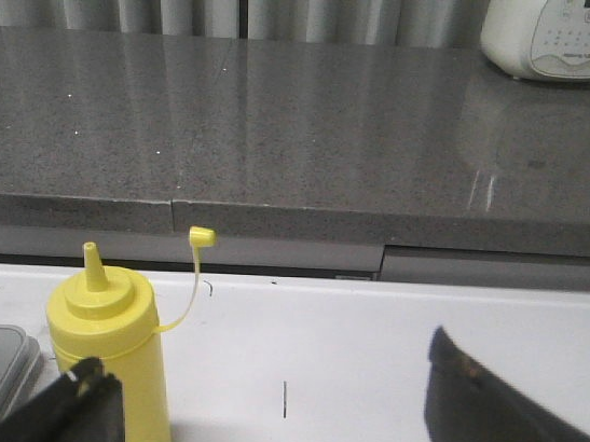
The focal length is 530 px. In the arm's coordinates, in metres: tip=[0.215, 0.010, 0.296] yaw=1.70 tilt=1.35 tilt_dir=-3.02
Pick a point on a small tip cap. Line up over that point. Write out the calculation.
Small tip cap: at (202, 237)
Where the gripper would land: below the image
Offset right in the image ≈ -0.033 m
Offset up in the image ≈ 0.143 m
Image right, in the arm's axes = (cos(yaw), sin(yaw)) = (cos(1.70), sin(1.70)) = (-0.129, 0.992)
Image up, in the arm's axes = (-sin(yaw), cos(yaw)) = (-0.992, -0.129)
Move = offset right × image right + offset up × image up = -0.033 × (-0.129, 0.992) + 0.143 × (-0.992, -0.129) = (-0.138, -0.051) m
Target = tip + move = (0.215, 0.010) + (-0.138, -0.051) = (0.077, -0.041) m
Length of the move = √((-0.138)² + (-0.051)²) = 0.147 m
Already lined up (within 0.02 m)? 0.147 ≥ 0.02, so no
